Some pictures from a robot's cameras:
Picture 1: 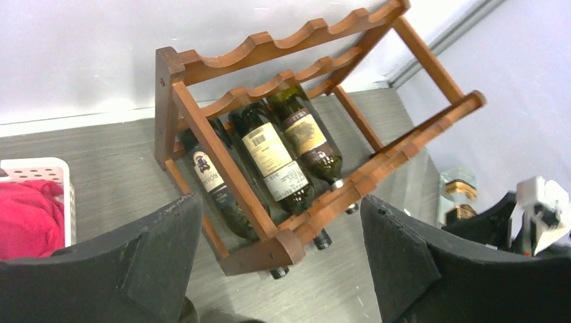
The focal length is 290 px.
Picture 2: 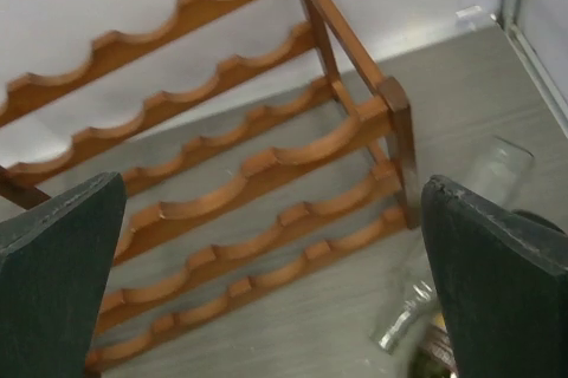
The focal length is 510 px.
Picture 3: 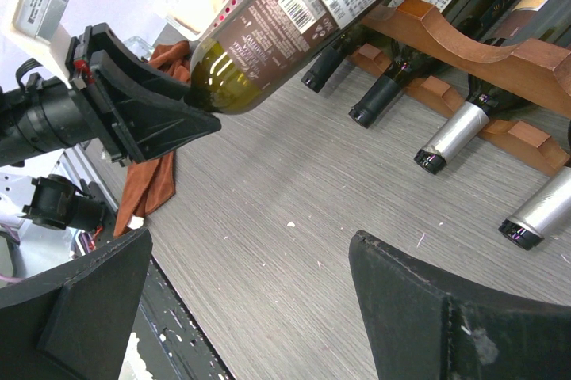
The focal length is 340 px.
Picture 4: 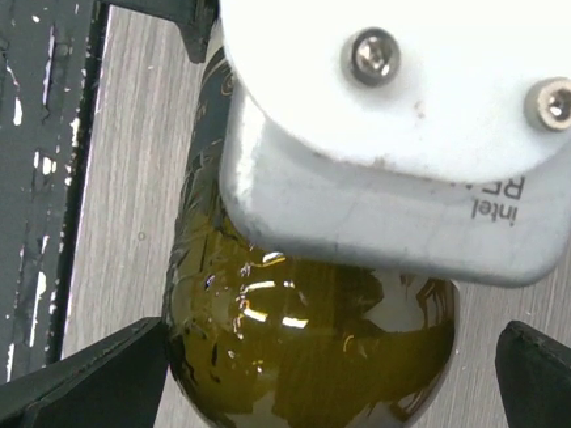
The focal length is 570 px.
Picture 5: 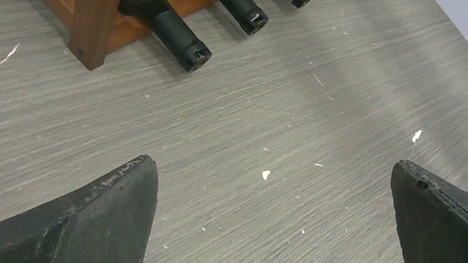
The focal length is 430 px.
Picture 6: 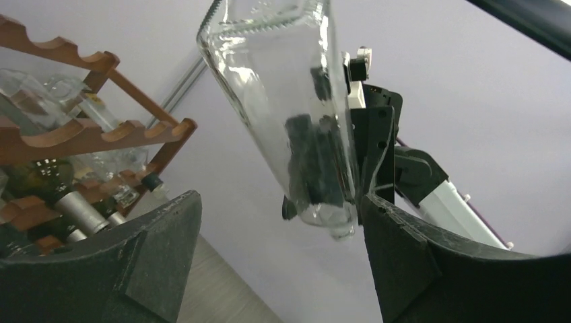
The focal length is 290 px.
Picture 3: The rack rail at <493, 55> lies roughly 21.9 centimetres from the fingertips.
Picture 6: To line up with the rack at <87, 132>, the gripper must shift left.
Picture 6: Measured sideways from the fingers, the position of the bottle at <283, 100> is 0.2 centimetres right.
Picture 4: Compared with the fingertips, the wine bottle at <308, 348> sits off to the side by 0.3 centimetres left.
